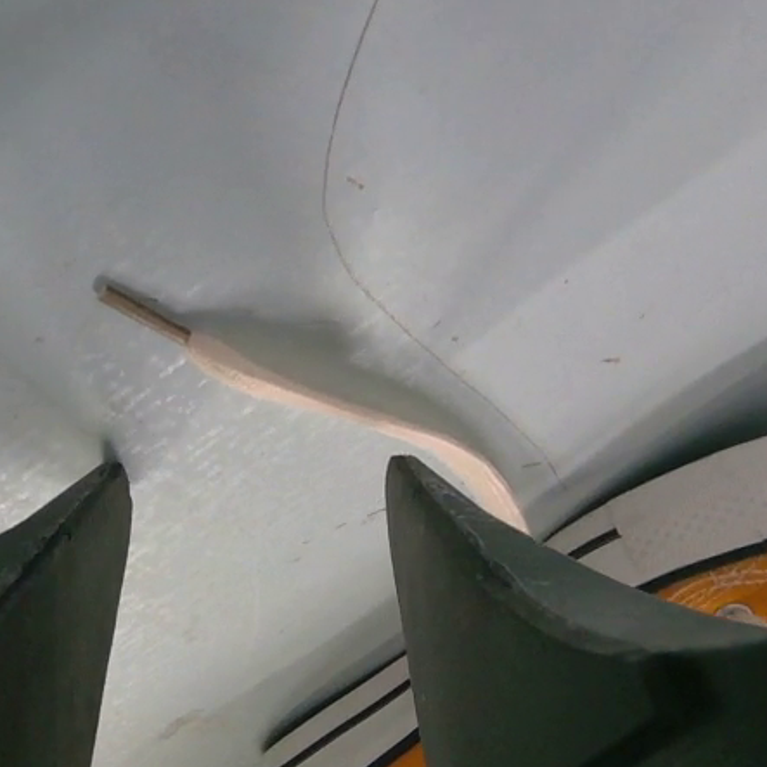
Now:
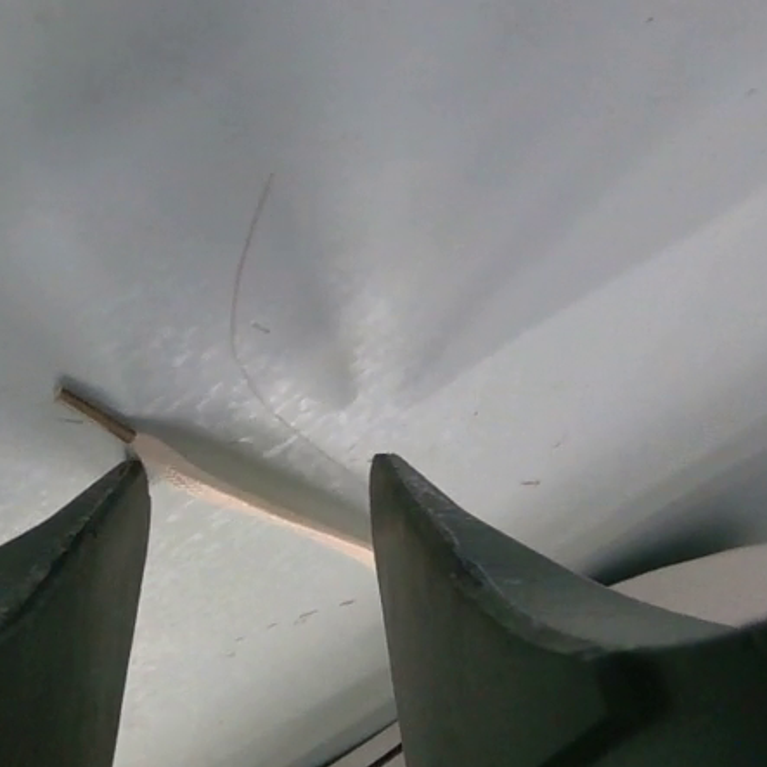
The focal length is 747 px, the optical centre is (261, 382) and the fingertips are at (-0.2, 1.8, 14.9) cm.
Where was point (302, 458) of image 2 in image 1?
[386, 338]
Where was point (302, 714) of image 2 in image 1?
[361, 617]
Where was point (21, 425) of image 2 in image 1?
[81, 316]
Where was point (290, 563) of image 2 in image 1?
[362, 458]
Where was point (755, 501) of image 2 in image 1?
out of view
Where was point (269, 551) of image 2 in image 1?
[342, 445]
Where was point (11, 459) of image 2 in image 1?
[76, 350]
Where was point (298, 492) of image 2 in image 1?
[373, 383]
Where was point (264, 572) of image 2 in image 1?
[335, 468]
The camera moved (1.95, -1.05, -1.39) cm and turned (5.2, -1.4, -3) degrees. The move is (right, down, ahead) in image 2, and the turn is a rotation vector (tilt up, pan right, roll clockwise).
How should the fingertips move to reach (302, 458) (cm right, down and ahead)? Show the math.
In image 1: (386, 338)
Lens distortion: small
Without the rotation = (386, 338) rotated by (-5.2, 1.4, 3) degrees = (405, 413)
Shift in x = 405 − 302 = 103 px
Pixels from centre = 405 − 261 = 144 px
Depth = (focal length × move right − pixels from centre × move ahead) ÷ shift = (747 × 1.95 − 144 × (-1.39)) ÷ 103 = (1456.65 − (-200.16)) ÷ 103 = 1656.81 ÷ 103 = 16.1 cm
Right of the camera = (x − centre x) × depth ÷ focal length = (302 − 261) × 16.1 ÷ 747 = 0.9 cm
Down from the camera = (y − centre y) × depth ÷ focal length = (458 − 382) × 16.1 ÷ 747 = 1.6 cm
Offset = (right, down, depth) − fingertips = (0.9, 1.6, 16.1) − (-0.2, 1.8, 14.9) = (1.1, -0.2, 1.2) cm
Would closing now pinch that exact spot? maybe
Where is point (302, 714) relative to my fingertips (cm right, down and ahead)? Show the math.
In image 1: (361, 617)
Lens distortion: small
Without the rotation = (361, 617) rotated by (-5.2, 1.4, 3) degrees = (369, 701)
Shift in x = 369 − 302 = 67 px
Pixels from centre = 369 − 261 = 108 px
Depth = (focal length × move right − pixels from centre × move ahead) ÷ shift = (747 × 1.95 − 108 × (-1.39)) ÷ 67 = (1456.65 − (-150.12)) ÷ 67 = 1606.77 ÷ 67 = 24.0 cm
Right of the camera = (x − centre x) × depth ÷ focal length = (302 − 261) × 24.0 ÷ 747 = 1.3 cm
Down from the camera = (y − centre y) × depth ÷ focal length = (714 − 382) × 24.0 ÷ 747 = 10.7 cm
Offset = (right, down, depth) − fingertips = (1.3, 10.7, 24.0) − (-0.2, 1.8, 14.9) = (1.5, 8.9, 9.1) cm
Would closing now pinch that exact spot? no
